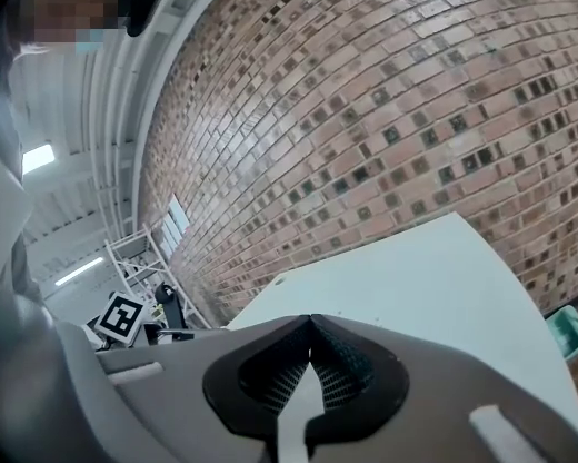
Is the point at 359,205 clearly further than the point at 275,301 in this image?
No

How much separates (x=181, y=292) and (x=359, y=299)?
2.628 meters

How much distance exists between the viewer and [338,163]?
520 mm

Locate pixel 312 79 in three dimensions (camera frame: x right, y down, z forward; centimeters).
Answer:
(6.6, -51.5, 45.0)

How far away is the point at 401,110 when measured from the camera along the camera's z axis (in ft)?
1.167

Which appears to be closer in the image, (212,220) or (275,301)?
(275,301)

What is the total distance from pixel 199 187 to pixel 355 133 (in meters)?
0.946

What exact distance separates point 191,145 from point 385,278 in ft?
3.894

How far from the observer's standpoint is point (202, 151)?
872 millimetres

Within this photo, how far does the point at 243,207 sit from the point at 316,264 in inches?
17.96

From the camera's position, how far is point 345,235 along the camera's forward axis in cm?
60.3

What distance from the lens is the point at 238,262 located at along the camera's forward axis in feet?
3.471

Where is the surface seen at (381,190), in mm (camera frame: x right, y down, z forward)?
(293, -131, 476)

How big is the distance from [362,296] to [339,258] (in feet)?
0.901

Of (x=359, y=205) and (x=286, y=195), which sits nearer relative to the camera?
(x=359, y=205)

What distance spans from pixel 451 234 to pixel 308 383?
43.7 centimetres

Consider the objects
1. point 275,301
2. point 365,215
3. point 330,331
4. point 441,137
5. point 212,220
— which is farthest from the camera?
point 212,220

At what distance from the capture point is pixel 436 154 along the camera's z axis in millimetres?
347

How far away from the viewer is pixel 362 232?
1.839 ft

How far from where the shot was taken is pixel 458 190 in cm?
34.1

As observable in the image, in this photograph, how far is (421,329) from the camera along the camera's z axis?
17.0cm

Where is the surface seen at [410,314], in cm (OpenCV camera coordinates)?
(18.8, 13.2, 20.6)

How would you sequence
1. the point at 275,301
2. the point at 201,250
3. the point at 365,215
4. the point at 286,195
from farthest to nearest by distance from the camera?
the point at 201,250
the point at 286,195
the point at 275,301
the point at 365,215
